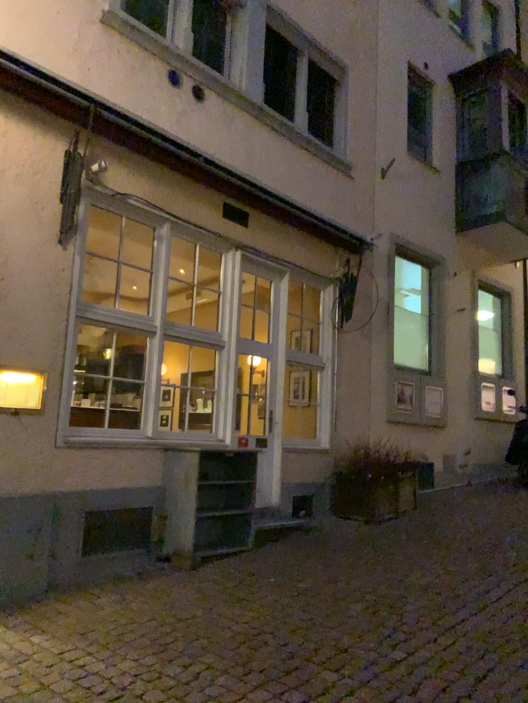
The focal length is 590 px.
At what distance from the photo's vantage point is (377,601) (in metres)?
3.82

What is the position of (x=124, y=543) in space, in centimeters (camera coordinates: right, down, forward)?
(-110, 158, 464)

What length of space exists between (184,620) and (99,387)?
1954 millimetres

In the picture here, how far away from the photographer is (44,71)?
4.37 m

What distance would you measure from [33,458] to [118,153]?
98.6 inches

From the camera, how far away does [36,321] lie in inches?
167

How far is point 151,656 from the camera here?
3055mm

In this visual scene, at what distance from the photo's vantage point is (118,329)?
4801mm

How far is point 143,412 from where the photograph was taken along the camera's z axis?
489 centimetres

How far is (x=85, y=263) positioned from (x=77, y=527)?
205 centimetres

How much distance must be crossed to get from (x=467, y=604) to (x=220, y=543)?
6.40 feet

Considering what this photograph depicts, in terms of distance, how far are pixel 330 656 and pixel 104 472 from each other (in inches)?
90.7

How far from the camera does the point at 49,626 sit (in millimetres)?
3424

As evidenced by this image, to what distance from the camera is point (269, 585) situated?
4148mm

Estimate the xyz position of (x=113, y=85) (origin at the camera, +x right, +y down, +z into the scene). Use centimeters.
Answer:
(-122, -210, 474)

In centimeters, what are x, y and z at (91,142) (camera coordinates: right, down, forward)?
(-136, -159, 464)

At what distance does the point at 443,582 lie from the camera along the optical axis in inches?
163

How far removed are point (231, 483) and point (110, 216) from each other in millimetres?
2457
